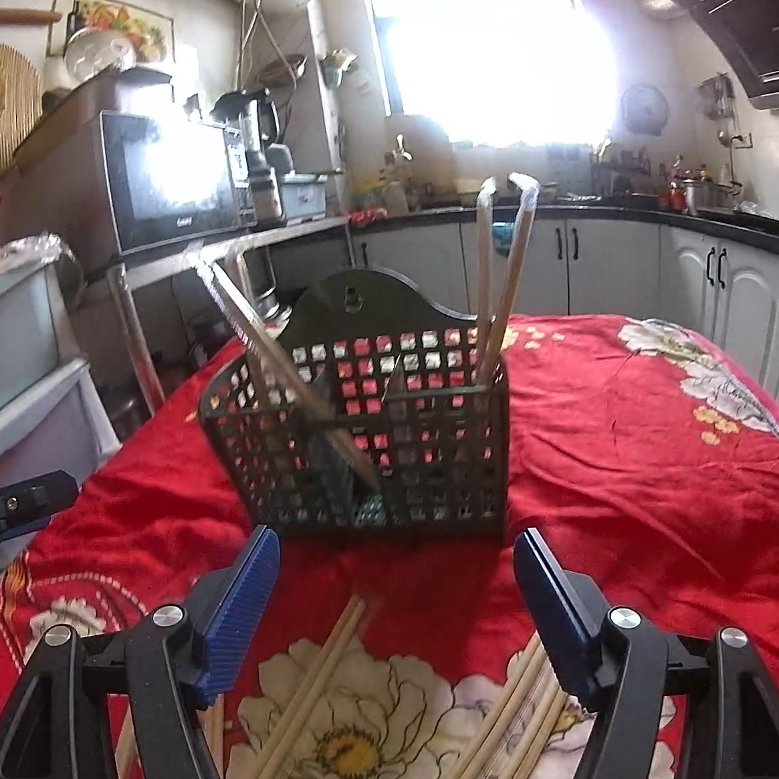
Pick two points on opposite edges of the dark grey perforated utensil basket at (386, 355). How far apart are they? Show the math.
Actual size ≈ 16.7 cm
Edges: (352, 531), (355, 270)
Size in pixels = √((355 - 352)² + (531 - 270)²) = 261 px
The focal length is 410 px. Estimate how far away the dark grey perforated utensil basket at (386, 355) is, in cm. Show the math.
Depth = focal length · actual size / size in pixels = 410 · 16.7 / 261 = 26.2 cm
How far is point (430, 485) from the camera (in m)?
0.23
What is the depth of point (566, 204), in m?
1.42
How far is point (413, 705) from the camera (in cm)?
16.4
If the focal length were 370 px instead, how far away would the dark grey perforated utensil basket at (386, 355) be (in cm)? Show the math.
Depth = focal length · actual size / size in pixels = 370 · 16.7 / 261 = 23.7 cm
